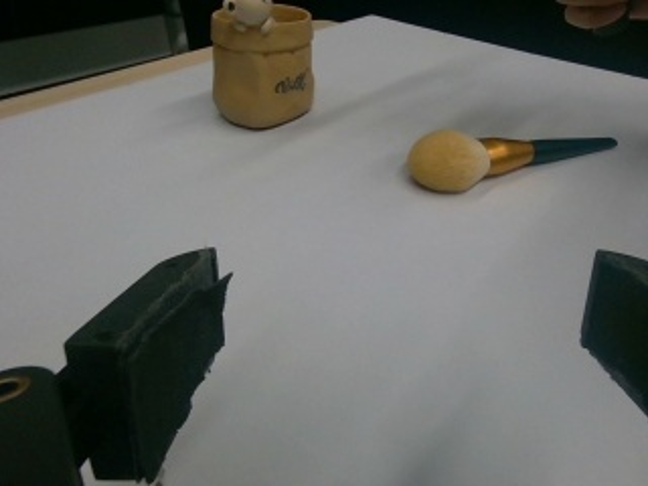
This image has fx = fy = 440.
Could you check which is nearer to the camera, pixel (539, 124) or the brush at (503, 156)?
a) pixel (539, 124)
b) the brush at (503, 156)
b
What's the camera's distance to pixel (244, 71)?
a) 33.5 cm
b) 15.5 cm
a
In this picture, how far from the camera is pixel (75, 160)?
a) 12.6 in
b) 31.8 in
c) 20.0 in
a
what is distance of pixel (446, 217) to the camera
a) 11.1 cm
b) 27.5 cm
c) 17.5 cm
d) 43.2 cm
b
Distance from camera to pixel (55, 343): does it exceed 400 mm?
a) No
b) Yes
a
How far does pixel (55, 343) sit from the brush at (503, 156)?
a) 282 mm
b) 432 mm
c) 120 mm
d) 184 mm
a
